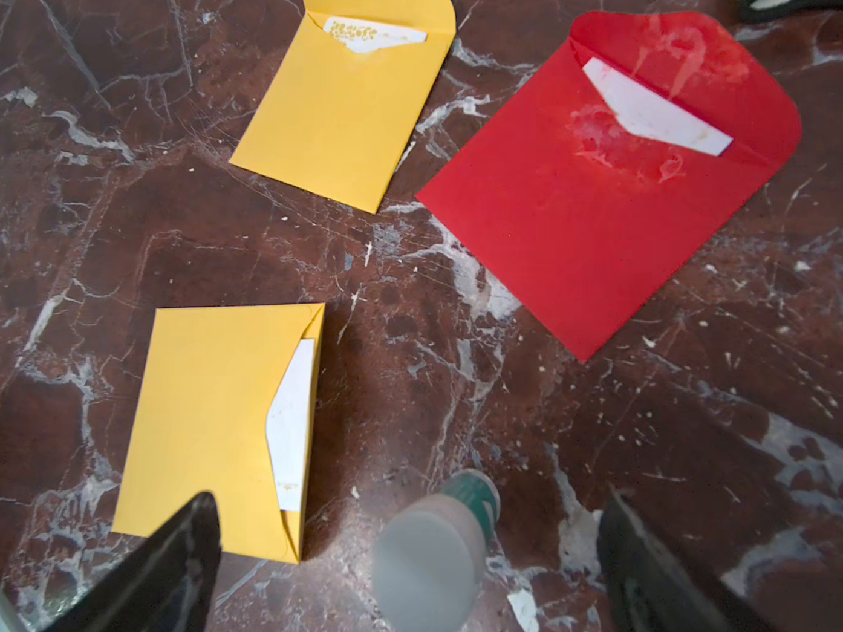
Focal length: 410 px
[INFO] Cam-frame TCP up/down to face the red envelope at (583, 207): Up.
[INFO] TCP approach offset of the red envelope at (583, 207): 117 millimetres.
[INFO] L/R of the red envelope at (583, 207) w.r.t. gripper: Right.
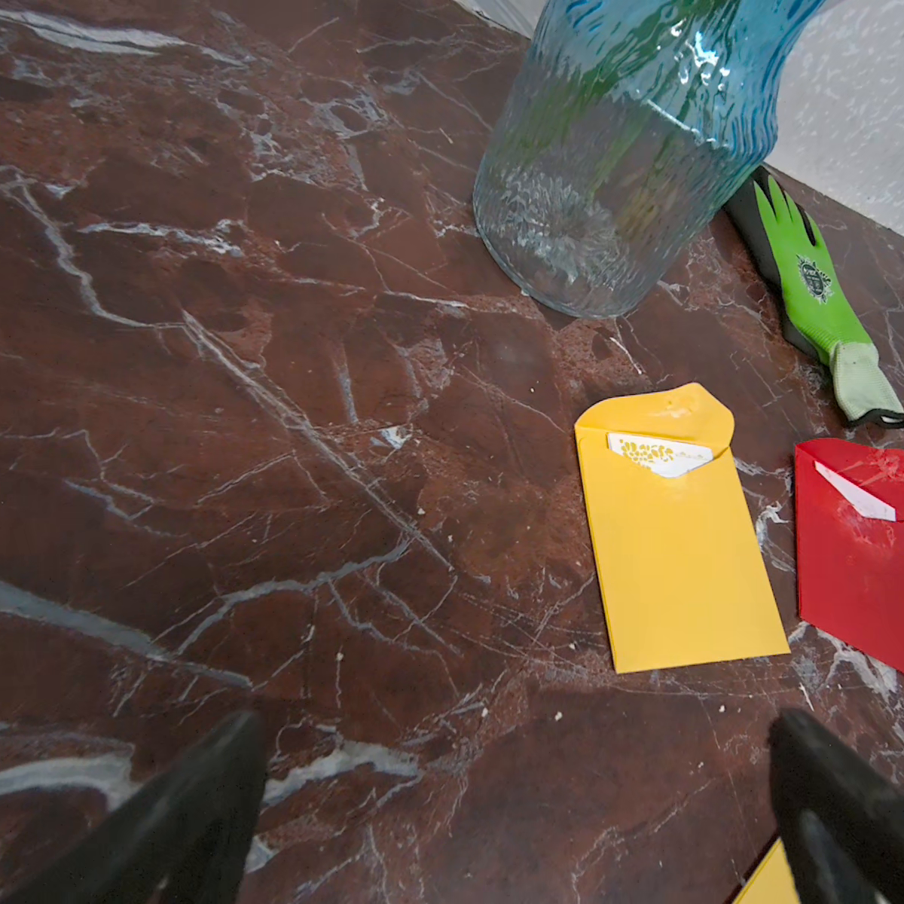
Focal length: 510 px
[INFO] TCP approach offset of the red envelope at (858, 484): 232 millimetres.
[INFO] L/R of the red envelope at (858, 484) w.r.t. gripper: Right.
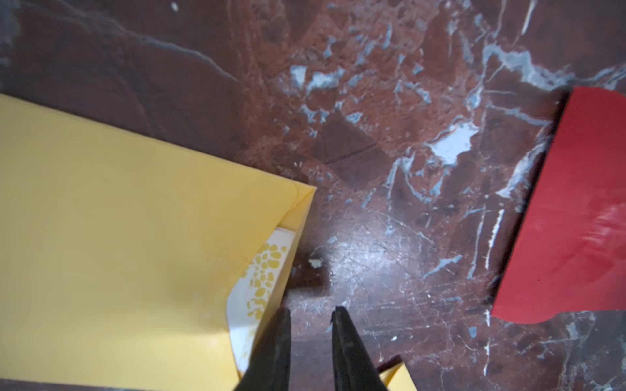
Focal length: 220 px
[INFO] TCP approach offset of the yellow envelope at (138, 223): 6 millimetres.
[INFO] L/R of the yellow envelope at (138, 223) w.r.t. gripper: Left.
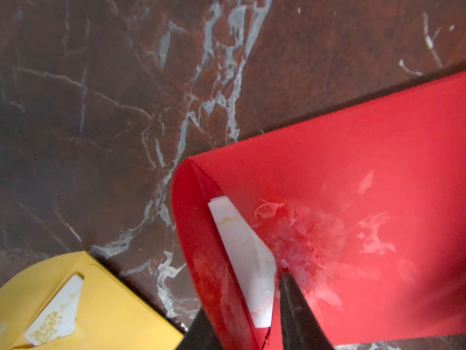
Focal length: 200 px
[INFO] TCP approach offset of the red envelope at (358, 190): 7 millimetres.
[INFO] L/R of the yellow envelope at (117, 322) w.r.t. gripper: Left.
